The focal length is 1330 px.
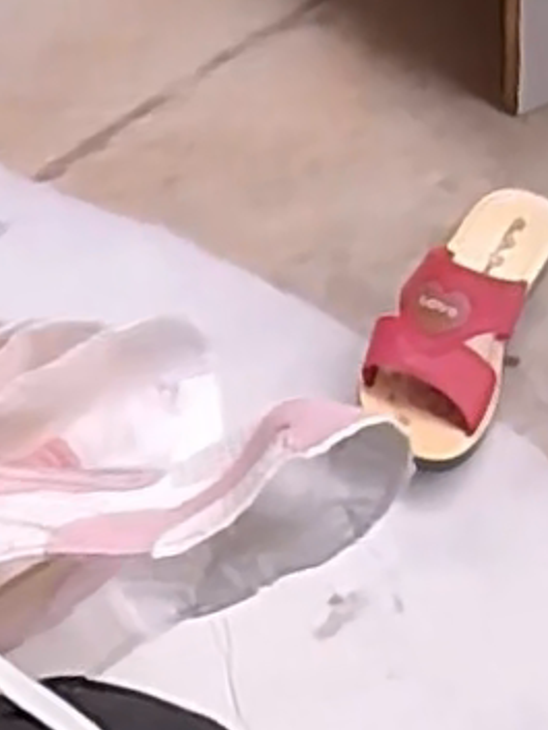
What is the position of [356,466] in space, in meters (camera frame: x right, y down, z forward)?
(0.031, 0.038, 0.498)

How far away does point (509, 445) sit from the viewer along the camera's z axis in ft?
2.804

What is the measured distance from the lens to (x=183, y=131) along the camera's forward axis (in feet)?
3.415

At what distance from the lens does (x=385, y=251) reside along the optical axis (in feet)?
3.222

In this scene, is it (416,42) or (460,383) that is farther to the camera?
(416,42)

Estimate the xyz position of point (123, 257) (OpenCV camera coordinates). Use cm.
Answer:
(-10.9, -7.7, 97.1)

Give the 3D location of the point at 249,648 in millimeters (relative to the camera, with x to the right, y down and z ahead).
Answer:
(-14, 168, 778)

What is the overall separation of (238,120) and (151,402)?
0.504 metres

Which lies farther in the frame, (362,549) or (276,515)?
(362,549)

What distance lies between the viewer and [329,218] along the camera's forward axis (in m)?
0.999

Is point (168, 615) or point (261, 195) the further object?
point (261, 195)

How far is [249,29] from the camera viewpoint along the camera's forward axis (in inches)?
43.48

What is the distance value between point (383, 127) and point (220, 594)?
1.836ft

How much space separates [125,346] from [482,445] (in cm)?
36.2

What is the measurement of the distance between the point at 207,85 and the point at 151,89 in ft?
0.144

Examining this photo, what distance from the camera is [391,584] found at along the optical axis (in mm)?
810

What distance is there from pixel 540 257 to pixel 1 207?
0.392 metres

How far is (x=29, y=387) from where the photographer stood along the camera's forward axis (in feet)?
1.673

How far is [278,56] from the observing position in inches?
42.72

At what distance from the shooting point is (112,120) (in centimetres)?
105.3

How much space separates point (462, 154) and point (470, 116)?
3.2 centimetres

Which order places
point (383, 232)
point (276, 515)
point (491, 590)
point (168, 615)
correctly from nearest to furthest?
point (276, 515), point (168, 615), point (491, 590), point (383, 232)

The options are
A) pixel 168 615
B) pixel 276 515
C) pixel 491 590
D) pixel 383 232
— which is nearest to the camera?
pixel 276 515
